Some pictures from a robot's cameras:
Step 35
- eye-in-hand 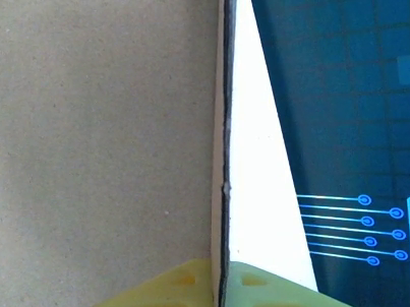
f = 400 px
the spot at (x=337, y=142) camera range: 51.1 centimetres
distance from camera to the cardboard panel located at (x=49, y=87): 23.6 centimetres
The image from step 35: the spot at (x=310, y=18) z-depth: 44.3 centimetres
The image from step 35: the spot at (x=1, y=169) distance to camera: 21.4 centimetres
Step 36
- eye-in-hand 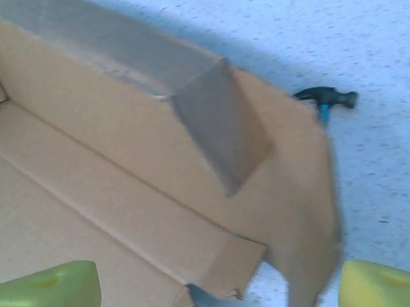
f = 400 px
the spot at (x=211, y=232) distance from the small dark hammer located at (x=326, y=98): 18.2 centimetres
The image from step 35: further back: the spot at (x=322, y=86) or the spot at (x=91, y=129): the spot at (x=322, y=86)
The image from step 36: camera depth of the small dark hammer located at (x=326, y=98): 39.2 centimetres
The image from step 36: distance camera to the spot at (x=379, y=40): 44.3 centimetres
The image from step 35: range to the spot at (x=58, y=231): 24.5 centimetres
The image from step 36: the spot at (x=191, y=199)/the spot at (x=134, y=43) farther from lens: the spot at (x=191, y=199)
